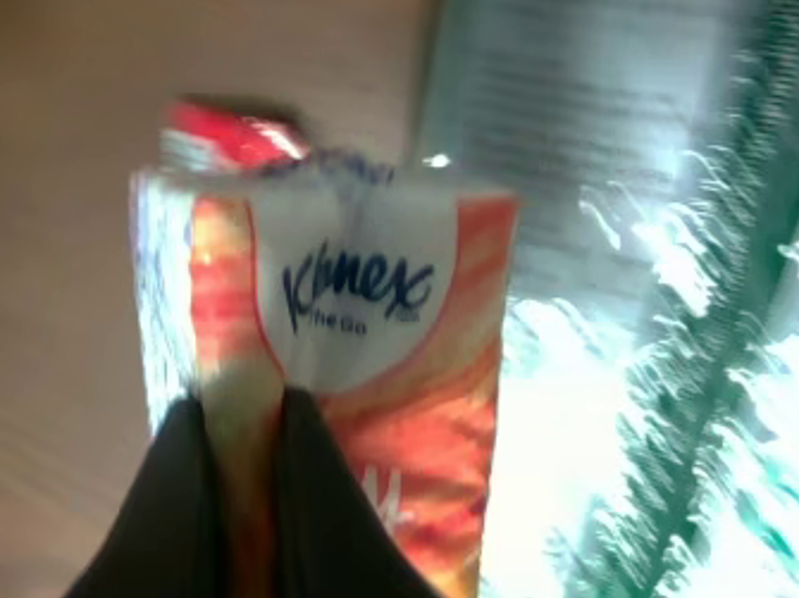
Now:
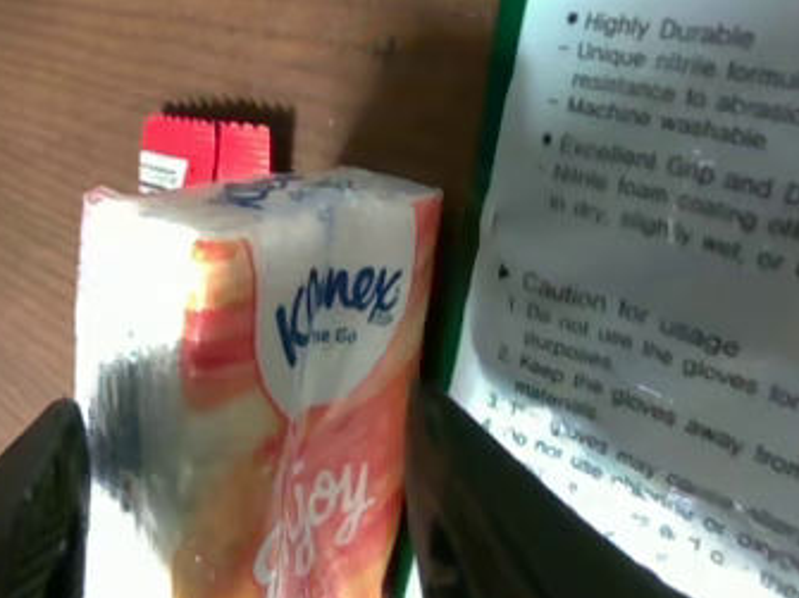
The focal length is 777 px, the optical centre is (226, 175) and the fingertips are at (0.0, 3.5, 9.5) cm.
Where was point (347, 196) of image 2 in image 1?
[375, 179]
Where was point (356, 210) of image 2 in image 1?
[375, 193]
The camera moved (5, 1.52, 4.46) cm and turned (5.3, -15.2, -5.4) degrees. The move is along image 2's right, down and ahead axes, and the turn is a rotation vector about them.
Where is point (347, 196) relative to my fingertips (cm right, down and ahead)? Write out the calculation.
Match in image 1: (375, 179)
Lens distortion: small
Without the rotation = (375, 179) rotated by (-5.3, 15.2, 5.4) degrees = (603, 281)
Shift in x = 603 - 347 = 256 px
Pixels from centre = 603 - 226 = 377 px
Depth = (focal length * move right - pixels from centre * move ahead) / shift = (777 * 5 - 377 * 4.46) / 256 = (3885 - 1681.42) / 256 = 2203.58 / 256 = 8.6 cm
Right of the camera = (x - centre x) * depth / focal length = (347 - 226) * 8.6 / 777 = 1.3 cm
Down from the camera = (y - centre y) * depth / focal length = (196 - 175) * 8.6 / 777 = 0.2 cm
Offset = (right, down, depth) - fingertips = (1.3, 0.2, 8.6) - (0.0, 3.5, 9.5) = (1.3, -3.3, -0.9) cm
Is that point where the fingertips would close? no
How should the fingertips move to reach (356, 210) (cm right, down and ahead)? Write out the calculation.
Match in image 1: (375, 193)
Lens distortion: small
Without the rotation = (375, 193) rotated by (-5.3, 15.2, 5.4) degrees = (602, 297)
Shift in x = 602 - 356 = 246 px
Pixels from centre = 602 - 226 = 376 px
Depth = (focal length * move right - pixels from centre * move ahead) / shift = (777 * 5 - 376 * 4.46) / 246 = (3885 - 1676.96) / 246 = 2208.04 / 246 = 9.0 cm
Right of the camera = (x - centre x) * depth / focal length = (356 - 226) * 9.0 / 777 = 1.5 cm
Down from the camera = (y - centre y) * depth / focal length = (210 - 175) * 9.0 / 777 = 0.4 cm
Offset = (right, down, depth) - fingertips = (1.5, 0.4, 9.0) - (0.0, 3.5, 9.5) = (1.5, -3.1, -0.5) cm
Is that point where the fingertips would close? no
